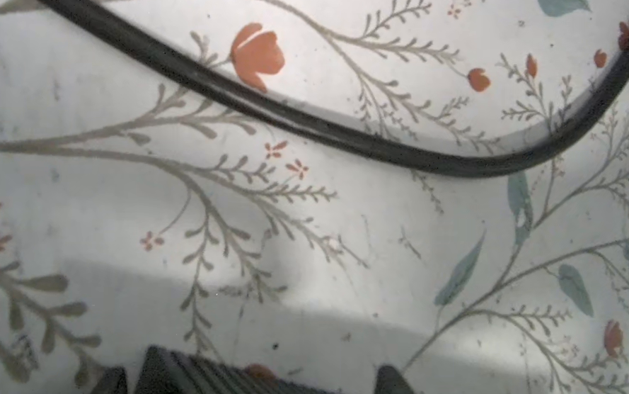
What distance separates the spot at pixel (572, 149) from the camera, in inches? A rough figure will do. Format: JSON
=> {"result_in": 7}
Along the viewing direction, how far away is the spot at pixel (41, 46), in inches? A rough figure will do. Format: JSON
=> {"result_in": 4}
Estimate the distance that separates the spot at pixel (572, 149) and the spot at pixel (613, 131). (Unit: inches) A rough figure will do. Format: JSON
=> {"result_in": 1}
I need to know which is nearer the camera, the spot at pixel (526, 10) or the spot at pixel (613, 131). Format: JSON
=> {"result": "spot at pixel (526, 10)"}
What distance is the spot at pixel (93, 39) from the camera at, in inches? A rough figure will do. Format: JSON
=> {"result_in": 4}
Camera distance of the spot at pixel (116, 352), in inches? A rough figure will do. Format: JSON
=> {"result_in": 4}
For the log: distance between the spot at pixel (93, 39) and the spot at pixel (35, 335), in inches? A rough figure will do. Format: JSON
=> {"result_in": 2}
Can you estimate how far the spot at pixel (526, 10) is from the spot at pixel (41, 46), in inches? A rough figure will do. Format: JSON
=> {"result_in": 6}
